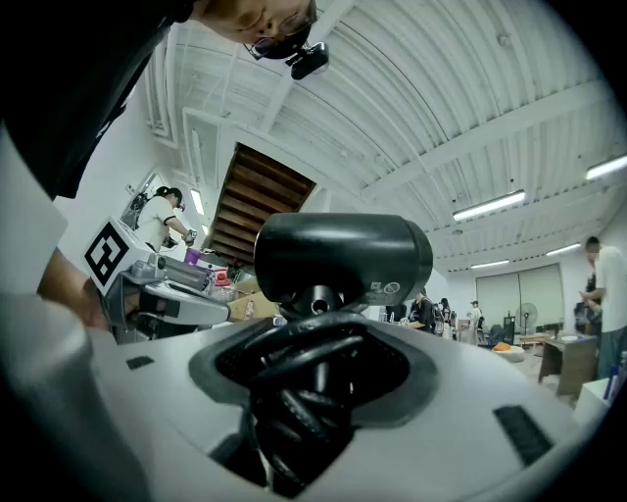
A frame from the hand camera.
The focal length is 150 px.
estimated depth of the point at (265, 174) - 7 feet
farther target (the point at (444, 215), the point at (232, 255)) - The point at (232, 255)
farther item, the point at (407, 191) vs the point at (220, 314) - The point at (407, 191)
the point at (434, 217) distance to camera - 8 feet
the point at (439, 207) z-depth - 7 feet
